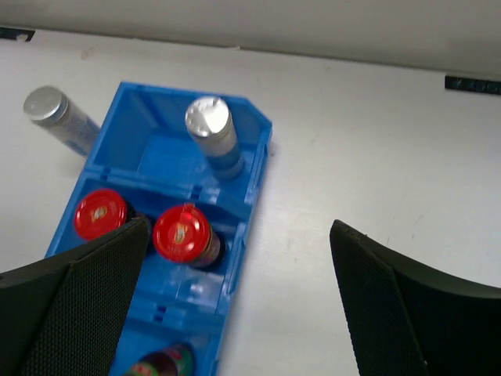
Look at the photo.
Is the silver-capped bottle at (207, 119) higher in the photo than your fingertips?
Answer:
Yes.
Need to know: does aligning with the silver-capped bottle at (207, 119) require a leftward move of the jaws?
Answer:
Yes.
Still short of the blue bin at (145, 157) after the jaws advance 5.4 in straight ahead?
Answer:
Yes.
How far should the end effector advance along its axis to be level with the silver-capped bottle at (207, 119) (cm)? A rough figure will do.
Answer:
Approx. 23 cm.
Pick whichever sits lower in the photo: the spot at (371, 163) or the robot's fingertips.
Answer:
The robot's fingertips.
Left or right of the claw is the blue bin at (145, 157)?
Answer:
Left.
